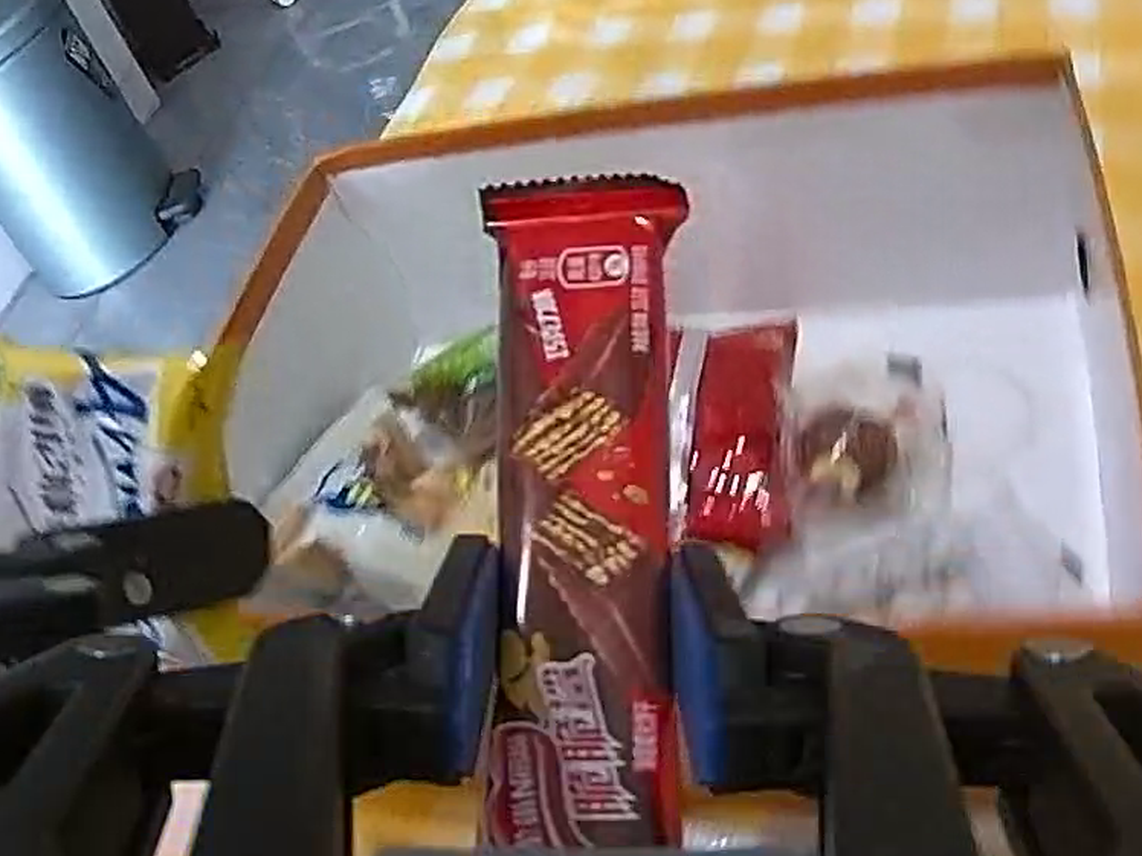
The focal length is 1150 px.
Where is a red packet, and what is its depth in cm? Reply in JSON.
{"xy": [583, 754], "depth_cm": 12.7}
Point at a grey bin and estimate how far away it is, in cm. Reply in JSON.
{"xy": [14, 93], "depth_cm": 125.7}
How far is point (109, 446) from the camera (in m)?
0.193
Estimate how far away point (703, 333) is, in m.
0.440
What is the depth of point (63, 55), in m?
1.299
